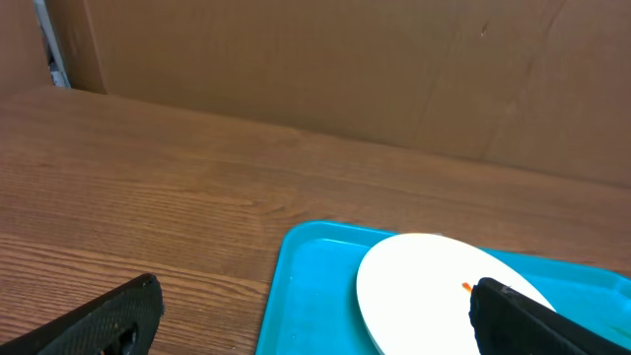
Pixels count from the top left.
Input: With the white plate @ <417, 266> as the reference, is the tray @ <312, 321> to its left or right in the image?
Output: left
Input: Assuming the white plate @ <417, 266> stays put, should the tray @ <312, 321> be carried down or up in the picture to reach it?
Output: up
